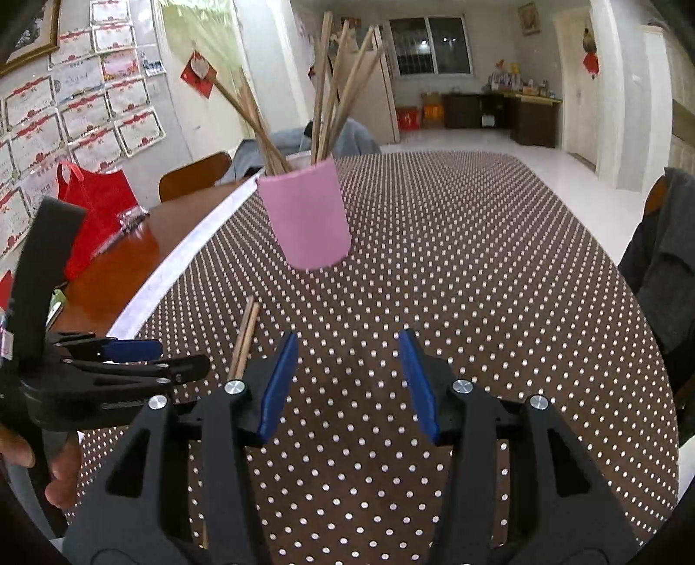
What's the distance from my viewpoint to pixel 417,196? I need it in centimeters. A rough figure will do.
Roughly 40 centimeters.

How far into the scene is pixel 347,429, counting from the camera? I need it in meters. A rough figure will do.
Roughly 0.17 meters.

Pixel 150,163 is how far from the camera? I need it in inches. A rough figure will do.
Roughly 40 inches.

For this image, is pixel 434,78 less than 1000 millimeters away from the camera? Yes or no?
No.

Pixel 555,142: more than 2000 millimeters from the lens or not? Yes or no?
Yes.

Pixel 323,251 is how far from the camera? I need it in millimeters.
Roughly 293 millimeters.

